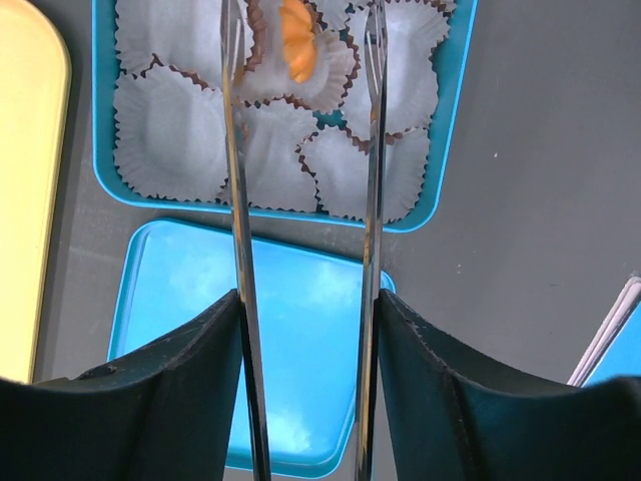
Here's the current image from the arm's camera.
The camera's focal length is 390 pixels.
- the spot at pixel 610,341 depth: 13.0 in
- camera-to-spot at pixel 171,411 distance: 2.7 in
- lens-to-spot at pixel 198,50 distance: 8.7 in
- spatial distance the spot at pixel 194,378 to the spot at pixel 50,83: 9.3 in
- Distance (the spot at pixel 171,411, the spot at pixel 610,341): 15.0 in
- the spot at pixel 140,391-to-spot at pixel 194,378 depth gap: 0.9 in
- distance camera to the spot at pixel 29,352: 10.7 in
